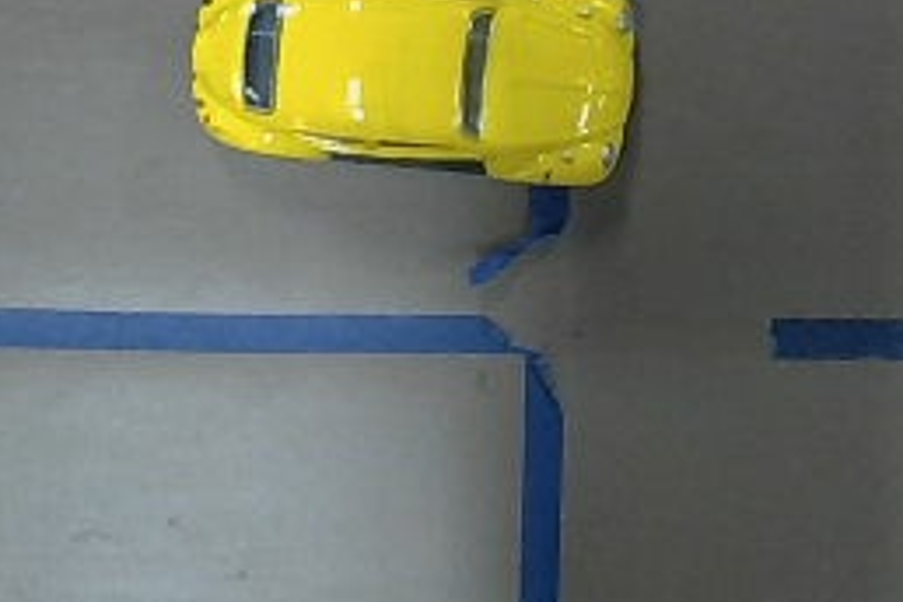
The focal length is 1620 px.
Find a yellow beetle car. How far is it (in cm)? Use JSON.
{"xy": [320, 64], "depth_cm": 37.3}
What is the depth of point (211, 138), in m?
0.415
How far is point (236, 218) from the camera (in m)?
0.417
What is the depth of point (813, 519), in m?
0.413
